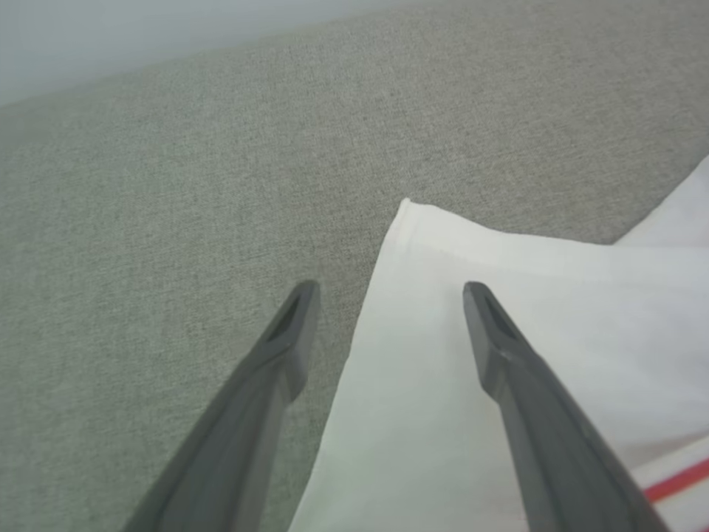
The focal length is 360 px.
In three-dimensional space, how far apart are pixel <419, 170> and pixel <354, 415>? ~10.5 centimetres
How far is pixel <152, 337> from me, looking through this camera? ~13.9 centimetres
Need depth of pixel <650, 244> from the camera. ~12.7 centimetres
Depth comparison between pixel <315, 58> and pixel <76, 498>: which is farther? pixel <315, 58>
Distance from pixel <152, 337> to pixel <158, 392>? ~2.1 centimetres
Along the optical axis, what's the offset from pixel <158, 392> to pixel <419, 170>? ~2.9 centimetres
